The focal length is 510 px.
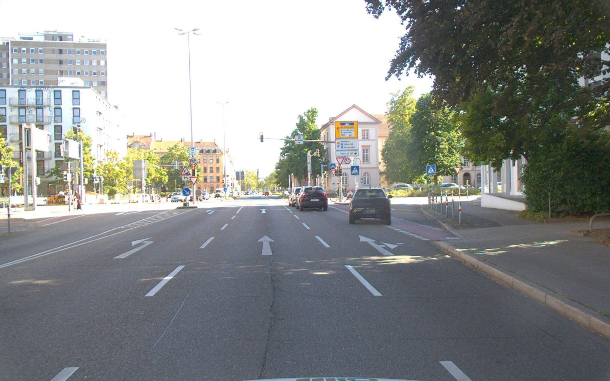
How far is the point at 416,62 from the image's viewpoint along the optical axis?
12942 mm

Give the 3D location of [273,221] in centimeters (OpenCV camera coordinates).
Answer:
(-168, 148, 2337)

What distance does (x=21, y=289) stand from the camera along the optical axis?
809cm

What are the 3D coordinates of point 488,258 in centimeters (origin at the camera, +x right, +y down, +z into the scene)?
(366, 138, 1052)

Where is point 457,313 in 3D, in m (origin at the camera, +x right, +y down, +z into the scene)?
(1.87, 1.53, 6.52)

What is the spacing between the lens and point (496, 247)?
12.3 m

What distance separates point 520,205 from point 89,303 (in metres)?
22.8

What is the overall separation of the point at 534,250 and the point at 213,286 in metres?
7.28

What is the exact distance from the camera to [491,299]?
23.9 feet

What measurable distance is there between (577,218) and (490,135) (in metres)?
4.36

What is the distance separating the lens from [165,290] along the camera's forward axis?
25.7 ft

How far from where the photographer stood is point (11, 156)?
75704 mm

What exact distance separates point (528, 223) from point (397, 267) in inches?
443

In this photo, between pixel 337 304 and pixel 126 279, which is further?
pixel 126 279

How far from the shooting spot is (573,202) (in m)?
20.4

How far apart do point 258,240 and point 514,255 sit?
23.6 feet

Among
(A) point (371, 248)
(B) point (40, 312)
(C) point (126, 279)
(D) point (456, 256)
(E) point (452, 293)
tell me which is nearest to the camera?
(B) point (40, 312)

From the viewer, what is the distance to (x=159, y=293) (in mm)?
7561

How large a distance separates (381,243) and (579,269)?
624 centimetres

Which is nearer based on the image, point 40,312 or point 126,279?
point 40,312

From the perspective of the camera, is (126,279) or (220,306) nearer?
(220,306)

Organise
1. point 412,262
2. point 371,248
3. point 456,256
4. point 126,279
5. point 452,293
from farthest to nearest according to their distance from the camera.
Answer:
point 371,248 > point 456,256 > point 412,262 > point 126,279 > point 452,293

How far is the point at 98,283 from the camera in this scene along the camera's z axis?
8544 millimetres
